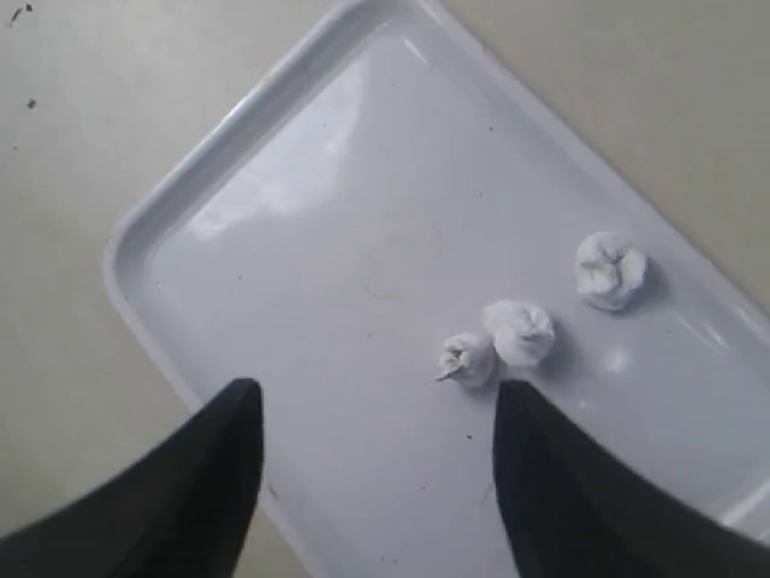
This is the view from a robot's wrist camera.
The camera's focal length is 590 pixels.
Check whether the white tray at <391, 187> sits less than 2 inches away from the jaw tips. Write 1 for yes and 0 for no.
0
